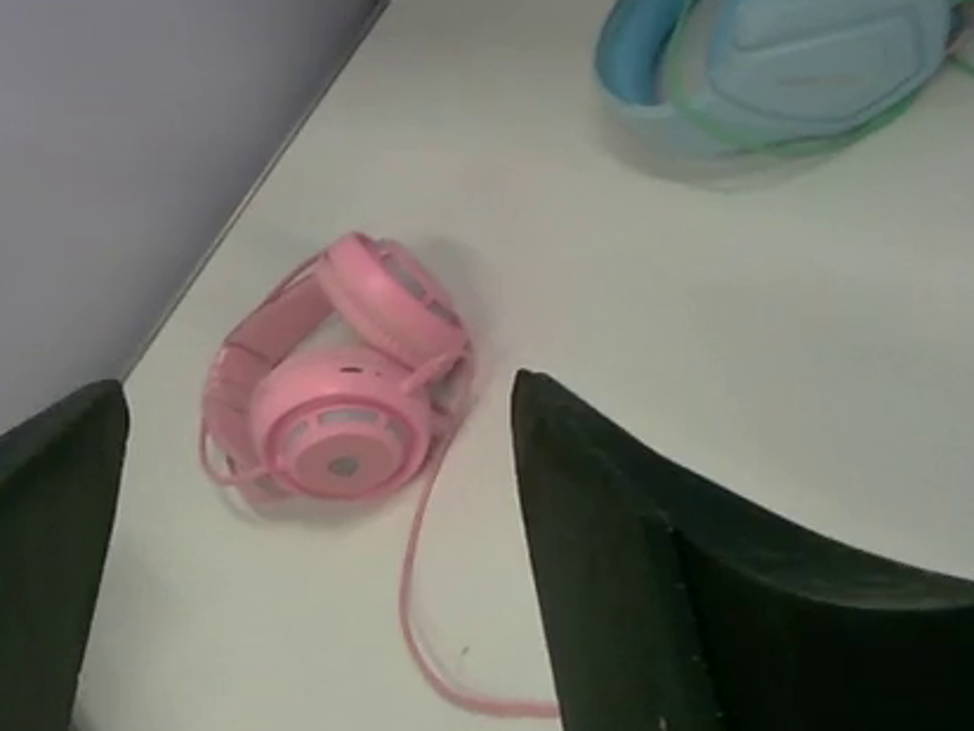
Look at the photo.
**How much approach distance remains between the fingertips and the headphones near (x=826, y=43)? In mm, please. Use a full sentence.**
Measured along the approach axis, the fingertips are short of the headphones near (x=826, y=43) by 291 millimetres.

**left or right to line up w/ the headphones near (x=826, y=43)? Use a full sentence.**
With the gripper as reference, the headphones near (x=826, y=43) sit to the right.

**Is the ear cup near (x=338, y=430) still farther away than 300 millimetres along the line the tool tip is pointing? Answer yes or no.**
No.

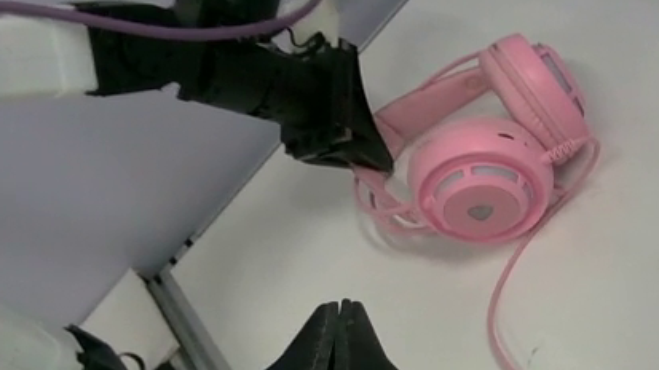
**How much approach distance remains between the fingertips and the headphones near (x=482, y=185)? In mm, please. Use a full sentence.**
Measured along the approach axis, the fingertips are short of the headphones near (x=482, y=185) by 225 millimetres.

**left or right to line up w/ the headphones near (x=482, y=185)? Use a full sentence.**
With the gripper as reference, the headphones near (x=482, y=185) sit to the right.

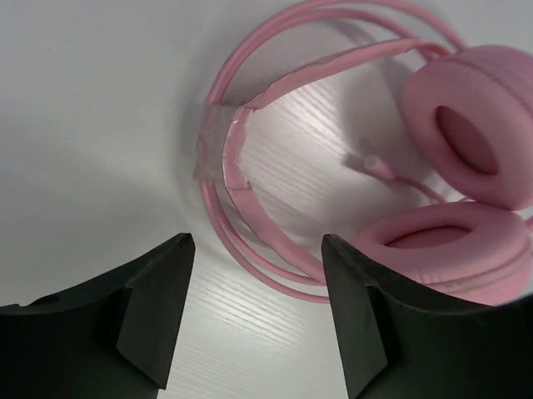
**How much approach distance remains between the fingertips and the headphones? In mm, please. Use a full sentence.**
Measured along the approach axis, the fingertips are short of the headphones by 65 millimetres.

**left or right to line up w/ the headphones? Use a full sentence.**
With the gripper as reference, the headphones sit to the right.

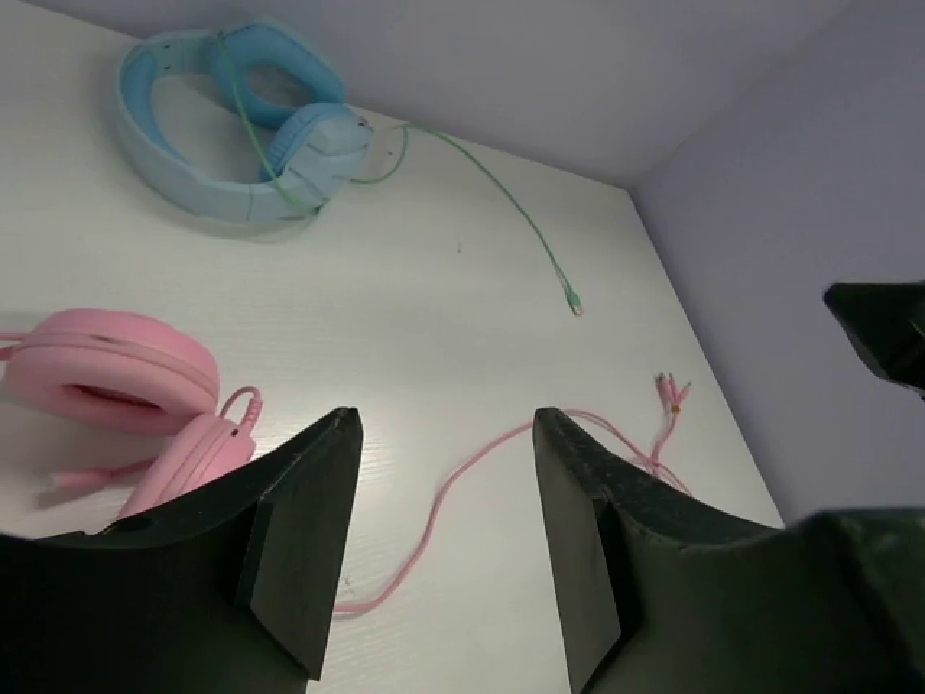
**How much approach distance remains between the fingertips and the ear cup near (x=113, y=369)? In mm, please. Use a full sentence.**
Measured along the approach axis, the fingertips are short of the ear cup near (x=113, y=369) by 93 millimetres.

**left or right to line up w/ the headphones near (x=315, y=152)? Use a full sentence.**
With the gripper as reference, the headphones near (x=315, y=152) sit to the left.

